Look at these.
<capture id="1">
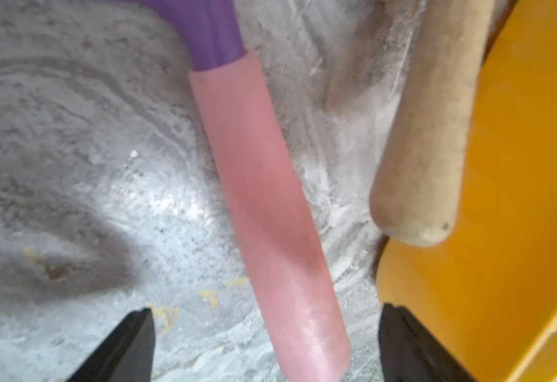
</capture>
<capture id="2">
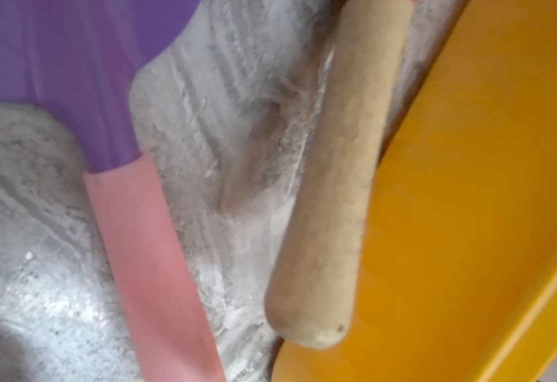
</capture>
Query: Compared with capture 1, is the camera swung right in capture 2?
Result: yes
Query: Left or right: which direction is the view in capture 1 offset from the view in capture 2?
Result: left
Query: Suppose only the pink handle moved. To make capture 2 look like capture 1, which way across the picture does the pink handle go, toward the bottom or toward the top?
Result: toward the top
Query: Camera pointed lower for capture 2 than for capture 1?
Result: no
